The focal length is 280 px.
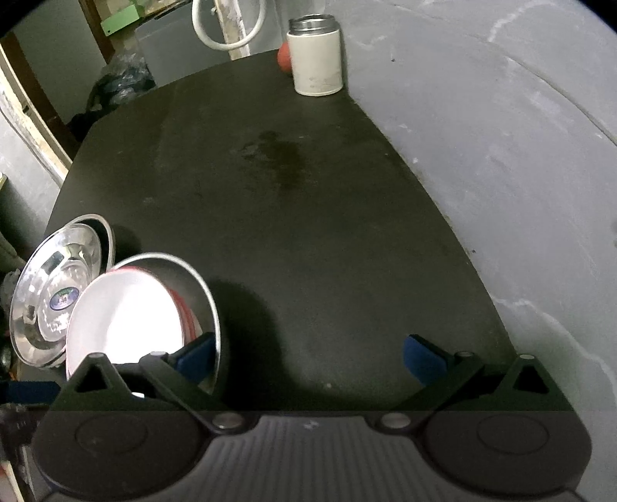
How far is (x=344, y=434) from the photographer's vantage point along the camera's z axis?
0.050 metres

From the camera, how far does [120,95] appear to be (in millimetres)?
1185

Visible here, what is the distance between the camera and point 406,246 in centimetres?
21.1

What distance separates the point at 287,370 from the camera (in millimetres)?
175

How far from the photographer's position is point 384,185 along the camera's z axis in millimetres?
244

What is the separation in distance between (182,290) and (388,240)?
15.1cm

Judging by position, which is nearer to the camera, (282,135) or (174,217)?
(174,217)

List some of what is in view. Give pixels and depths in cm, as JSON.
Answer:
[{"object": "white bowl", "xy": [123, 316], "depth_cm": 12.5}]

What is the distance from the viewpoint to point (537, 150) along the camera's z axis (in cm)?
10.6

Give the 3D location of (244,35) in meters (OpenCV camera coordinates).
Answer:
(-0.191, -0.637, 0.600)

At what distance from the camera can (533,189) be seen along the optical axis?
0.120 meters

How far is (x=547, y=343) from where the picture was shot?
13.0 cm

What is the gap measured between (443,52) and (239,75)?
0.399 m

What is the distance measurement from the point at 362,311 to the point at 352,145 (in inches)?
6.94

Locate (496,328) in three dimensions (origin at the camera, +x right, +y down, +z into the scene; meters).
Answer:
(0.131, 0.046, 0.169)

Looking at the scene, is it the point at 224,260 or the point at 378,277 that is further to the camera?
the point at 224,260

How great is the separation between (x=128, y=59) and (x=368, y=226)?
1.922 meters

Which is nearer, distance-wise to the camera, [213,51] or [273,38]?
[273,38]
